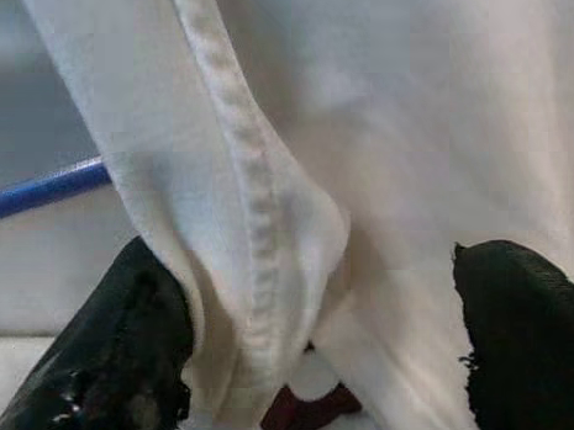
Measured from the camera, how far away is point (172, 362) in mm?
73

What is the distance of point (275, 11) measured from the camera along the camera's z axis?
0.321ft

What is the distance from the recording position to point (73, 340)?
0.063 metres

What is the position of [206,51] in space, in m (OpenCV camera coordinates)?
(-0.012, -0.024, 0.070)

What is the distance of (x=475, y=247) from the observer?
9.4 centimetres

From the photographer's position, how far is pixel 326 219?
0.089m

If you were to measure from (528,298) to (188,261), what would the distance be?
0.054m

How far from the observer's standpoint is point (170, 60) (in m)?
0.069

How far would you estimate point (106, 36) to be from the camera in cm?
6.6

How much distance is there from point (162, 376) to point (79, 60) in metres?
0.046

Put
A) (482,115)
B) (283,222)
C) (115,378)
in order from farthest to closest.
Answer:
(482,115) → (283,222) → (115,378)

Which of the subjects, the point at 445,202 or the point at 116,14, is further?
the point at 445,202

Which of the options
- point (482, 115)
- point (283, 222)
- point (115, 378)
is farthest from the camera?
point (482, 115)

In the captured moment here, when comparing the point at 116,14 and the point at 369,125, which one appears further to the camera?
the point at 369,125

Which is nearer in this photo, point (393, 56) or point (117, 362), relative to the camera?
point (117, 362)

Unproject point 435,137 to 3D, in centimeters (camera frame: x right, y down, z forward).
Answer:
(3.6, -1.9, 11.9)

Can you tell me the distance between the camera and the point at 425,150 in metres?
0.121

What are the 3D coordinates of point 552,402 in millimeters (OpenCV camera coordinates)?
(36, 26, 67)

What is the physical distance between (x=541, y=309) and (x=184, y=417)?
57 millimetres

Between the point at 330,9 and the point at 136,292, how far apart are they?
0.069 meters

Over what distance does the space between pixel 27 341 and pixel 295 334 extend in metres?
0.082

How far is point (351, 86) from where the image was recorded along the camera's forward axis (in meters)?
0.112
